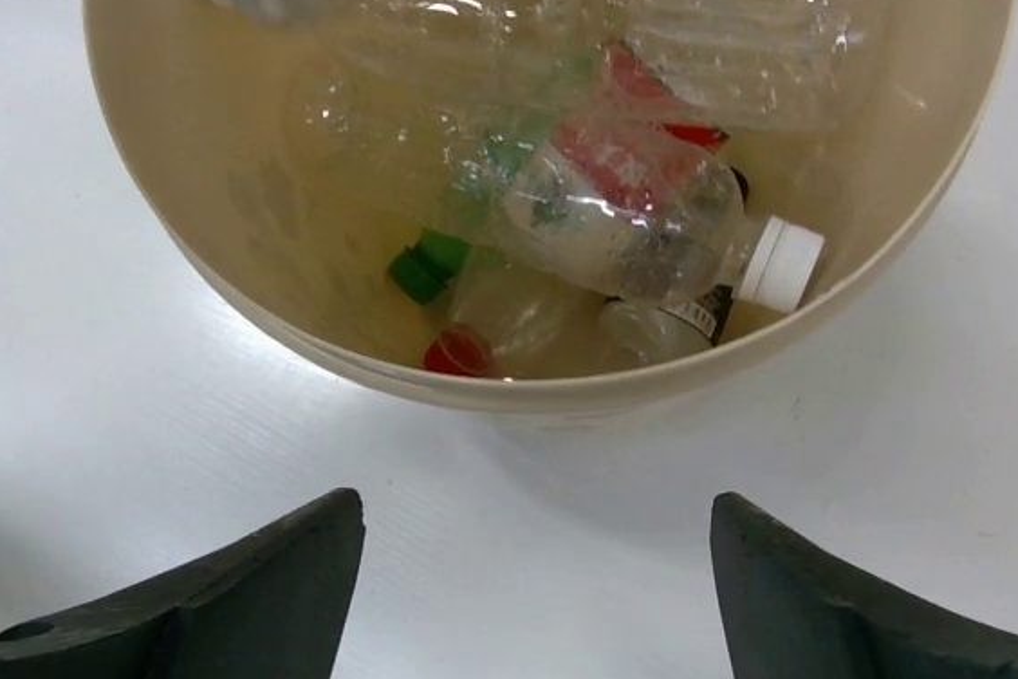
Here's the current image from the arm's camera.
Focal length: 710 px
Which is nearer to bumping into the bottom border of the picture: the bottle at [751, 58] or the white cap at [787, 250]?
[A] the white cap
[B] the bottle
[A] the white cap
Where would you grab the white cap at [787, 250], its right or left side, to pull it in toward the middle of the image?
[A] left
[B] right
[A] left
